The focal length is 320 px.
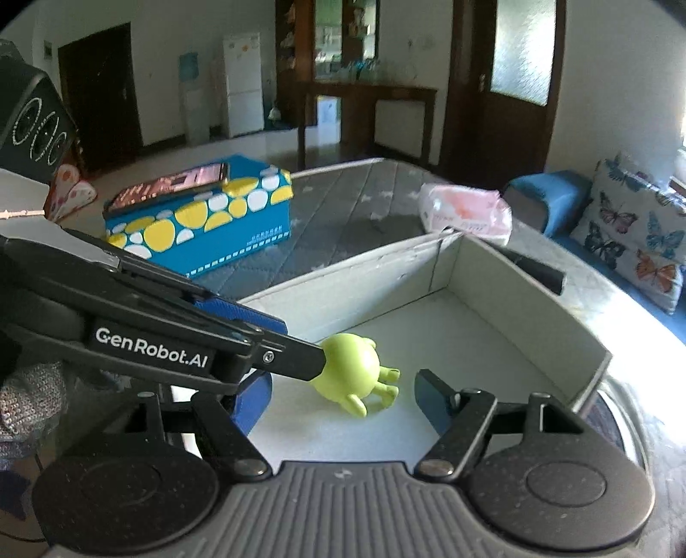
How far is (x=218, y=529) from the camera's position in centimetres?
3.6

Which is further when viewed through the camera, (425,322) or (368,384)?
(425,322)

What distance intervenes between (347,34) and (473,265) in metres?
3.39

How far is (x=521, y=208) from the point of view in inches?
40.48

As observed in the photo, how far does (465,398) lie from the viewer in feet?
0.30

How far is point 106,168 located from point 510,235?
15.169ft

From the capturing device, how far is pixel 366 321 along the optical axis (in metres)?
0.28

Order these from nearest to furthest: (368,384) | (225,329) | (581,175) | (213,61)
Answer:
(225,329) → (368,384) → (581,175) → (213,61)

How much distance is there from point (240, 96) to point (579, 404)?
4.24m

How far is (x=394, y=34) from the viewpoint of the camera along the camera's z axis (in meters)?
1.96

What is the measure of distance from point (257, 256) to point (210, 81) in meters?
4.25

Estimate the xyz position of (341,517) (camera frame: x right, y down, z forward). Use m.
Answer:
(0.000, 0.036, 0.041)

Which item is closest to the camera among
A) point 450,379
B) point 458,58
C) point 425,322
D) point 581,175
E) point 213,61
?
point 450,379

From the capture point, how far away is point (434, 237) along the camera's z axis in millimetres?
278

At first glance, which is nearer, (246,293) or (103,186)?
(246,293)

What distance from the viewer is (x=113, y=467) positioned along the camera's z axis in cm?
4.3

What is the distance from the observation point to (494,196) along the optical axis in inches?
15.23

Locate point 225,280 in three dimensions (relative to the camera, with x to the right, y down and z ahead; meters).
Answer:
(-0.128, -0.011, 0.335)

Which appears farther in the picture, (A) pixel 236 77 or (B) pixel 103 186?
(A) pixel 236 77

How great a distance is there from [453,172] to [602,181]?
135.4 centimetres

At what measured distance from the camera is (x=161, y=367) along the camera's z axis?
8.6 centimetres

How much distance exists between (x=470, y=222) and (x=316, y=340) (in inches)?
10.06

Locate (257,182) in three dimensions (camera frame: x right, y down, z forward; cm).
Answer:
(-9.0, -11.7, 31.8)
